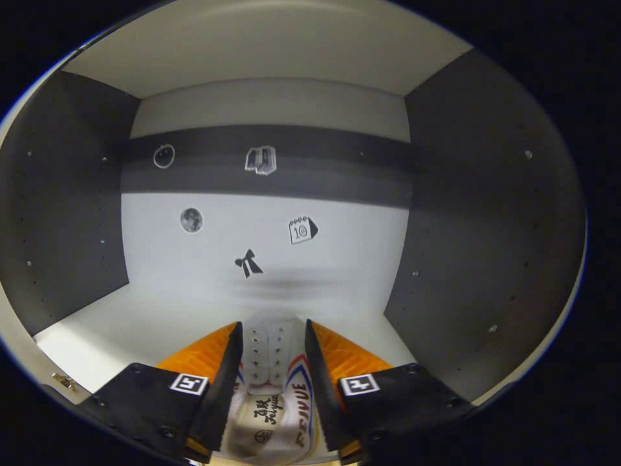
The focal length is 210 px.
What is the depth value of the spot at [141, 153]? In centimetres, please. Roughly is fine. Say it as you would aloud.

Twenty-four centimetres

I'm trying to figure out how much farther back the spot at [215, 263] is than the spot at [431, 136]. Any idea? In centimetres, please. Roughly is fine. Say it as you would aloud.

Seven centimetres

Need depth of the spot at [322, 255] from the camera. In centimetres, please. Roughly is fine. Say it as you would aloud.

Thirty centimetres

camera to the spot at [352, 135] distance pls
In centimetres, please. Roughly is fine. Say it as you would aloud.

Twenty-seven centimetres

